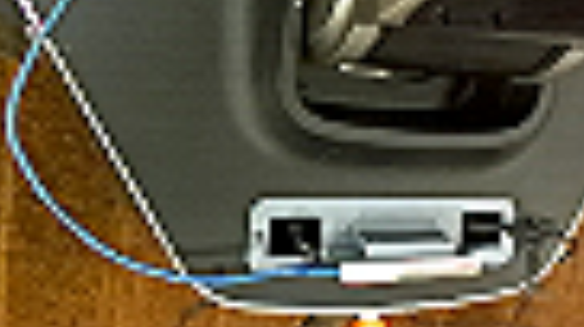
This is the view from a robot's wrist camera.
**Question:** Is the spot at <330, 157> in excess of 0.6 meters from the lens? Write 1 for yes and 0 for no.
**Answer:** 0

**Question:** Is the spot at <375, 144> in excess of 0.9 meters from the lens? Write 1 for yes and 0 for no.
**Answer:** 0

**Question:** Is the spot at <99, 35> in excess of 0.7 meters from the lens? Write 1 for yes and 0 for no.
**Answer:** 0

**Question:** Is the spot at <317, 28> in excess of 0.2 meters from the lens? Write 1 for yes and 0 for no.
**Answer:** 1

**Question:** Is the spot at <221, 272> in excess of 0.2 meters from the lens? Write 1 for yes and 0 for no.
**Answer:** 1

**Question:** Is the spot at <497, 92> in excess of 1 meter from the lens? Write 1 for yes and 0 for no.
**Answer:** 0

